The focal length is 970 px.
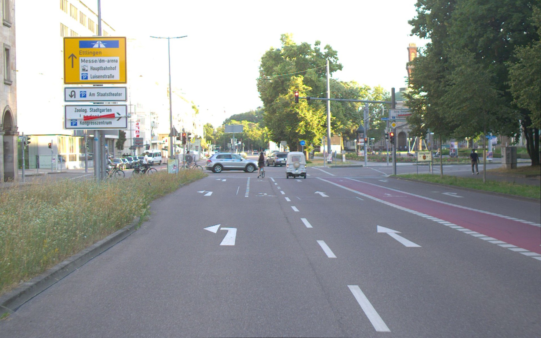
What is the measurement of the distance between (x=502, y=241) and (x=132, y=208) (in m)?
6.81

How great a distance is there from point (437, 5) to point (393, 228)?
46.0 meters

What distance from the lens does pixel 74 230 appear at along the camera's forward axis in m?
13.8

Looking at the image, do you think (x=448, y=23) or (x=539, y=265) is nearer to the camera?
(x=539, y=265)

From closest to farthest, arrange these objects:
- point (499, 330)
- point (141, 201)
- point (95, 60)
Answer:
1. point (499, 330)
2. point (141, 201)
3. point (95, 60)

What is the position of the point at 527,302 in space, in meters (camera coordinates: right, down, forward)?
(2.68, 1.41, 10.01)

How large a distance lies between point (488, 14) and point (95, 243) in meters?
34.8

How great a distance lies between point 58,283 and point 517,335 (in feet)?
17.3

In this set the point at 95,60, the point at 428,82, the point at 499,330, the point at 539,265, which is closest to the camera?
the point at 499,330

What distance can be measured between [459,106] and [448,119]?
3.08 ft

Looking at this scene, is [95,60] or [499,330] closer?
[499,330]

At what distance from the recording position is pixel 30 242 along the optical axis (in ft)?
35.7

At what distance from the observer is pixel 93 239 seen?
1398 cm

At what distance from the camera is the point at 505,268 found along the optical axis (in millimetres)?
12983

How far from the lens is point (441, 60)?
56425 mm

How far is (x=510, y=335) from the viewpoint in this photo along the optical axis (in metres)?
8.12

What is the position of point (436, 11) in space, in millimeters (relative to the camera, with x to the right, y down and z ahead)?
(10992, -10048, 63340)

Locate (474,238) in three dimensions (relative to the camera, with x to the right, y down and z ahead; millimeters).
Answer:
(3752, 1319, 17619)

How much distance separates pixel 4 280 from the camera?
9.20m

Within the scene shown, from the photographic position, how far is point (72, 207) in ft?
51.0

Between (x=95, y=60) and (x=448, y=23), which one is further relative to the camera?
(x=448, y=23)

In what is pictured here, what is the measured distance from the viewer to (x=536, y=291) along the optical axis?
35.6 feet

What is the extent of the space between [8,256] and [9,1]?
2188 inches
